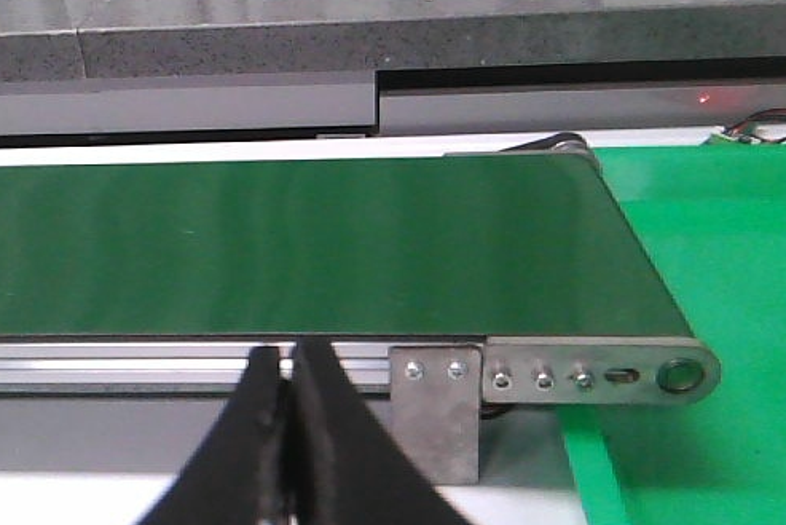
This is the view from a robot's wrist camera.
### Starting from the current fingertip position, how should the arm move in the gripper frame to reach the green tray seen at (691,489)? Round it. Tell me briefly.
Estimate: 0.15 m to the right, 0.14 m down and 0.15 m forward.

